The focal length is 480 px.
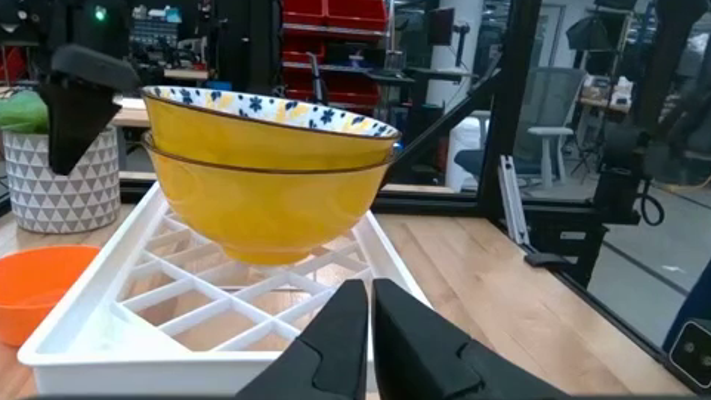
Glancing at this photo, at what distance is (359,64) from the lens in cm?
473.2

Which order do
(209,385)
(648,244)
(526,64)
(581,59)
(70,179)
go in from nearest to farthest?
(209,385) → (70,179) → (526,64) → (648,244) → (581,59)

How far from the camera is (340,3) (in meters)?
4.658

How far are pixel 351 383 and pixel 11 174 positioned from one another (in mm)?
674

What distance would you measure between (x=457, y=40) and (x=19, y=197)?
150.98 inches

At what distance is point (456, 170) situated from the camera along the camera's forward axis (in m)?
3.614

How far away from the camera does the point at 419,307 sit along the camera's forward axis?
0.290 ft

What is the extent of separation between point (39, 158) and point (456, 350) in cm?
63.1

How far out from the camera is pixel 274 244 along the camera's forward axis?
196mm

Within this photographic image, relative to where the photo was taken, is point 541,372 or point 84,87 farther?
point 541,372

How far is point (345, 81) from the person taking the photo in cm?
469.5

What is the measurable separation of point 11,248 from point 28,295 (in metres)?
0.171

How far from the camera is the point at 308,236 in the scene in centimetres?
19.9

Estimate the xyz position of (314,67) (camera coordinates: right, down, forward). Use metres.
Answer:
(-0.400, -1.250, 4.556)

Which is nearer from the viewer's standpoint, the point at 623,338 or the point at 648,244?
the point at 623,338

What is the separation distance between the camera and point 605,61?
153.41 inches

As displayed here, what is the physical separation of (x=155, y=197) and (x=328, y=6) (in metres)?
4.738

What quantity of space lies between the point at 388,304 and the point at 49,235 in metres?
0.635

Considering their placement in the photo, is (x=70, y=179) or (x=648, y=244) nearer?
(x=70, y=179)

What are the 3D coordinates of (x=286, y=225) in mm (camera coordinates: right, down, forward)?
(-28, 10, 191)

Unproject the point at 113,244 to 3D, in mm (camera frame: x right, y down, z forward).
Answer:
(-113, 21, 216)

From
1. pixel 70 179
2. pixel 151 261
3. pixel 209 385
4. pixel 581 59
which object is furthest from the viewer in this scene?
pixel 581 59

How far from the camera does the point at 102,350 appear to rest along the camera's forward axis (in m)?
0.163
